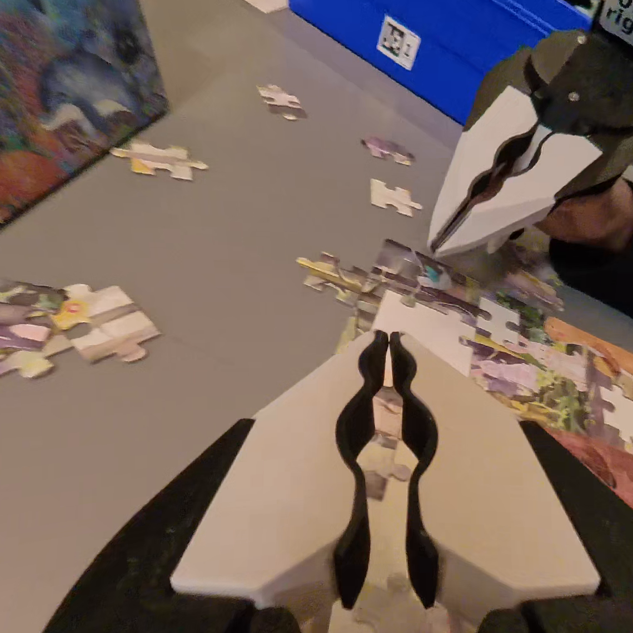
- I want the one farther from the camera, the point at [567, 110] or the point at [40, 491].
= point at [567, 110]
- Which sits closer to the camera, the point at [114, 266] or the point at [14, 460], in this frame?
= point at [14, 460]
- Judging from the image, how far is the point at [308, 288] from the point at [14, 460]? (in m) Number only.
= 0.153
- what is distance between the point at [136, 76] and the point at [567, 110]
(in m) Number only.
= 0.249
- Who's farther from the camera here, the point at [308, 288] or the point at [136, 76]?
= point at [136, 76]
